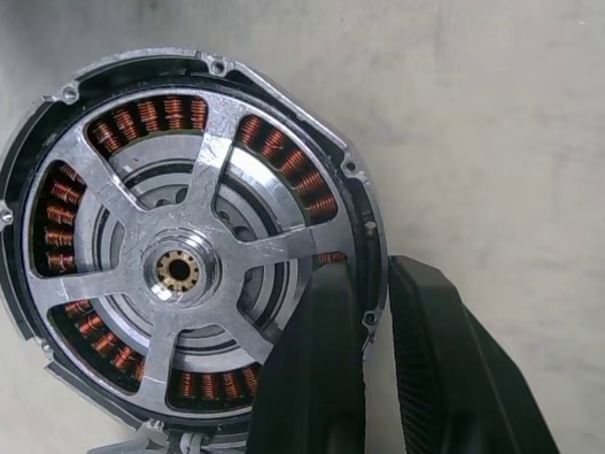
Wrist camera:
Query: In terms of depth, which comes first from the camera: the surface at 312,71 or the surface at 154,270?
Result: The surface at 154,270.
Query: How far into the scene is the spoked rotor near 180,271, counting from the camera?
Result: 10.3 cm.
Query: Tell me how far into the scene the surface at 181,75 sits, measured from the camera.
Result: 10.1 cm.
Query: Estimate the extra distance from the camera to the surface at 140,292 compared with the surface at 342,279.
Result: 2.0 cm.
Query: Find the depth of the surface at 363,191.
Result: 9.8 cm.
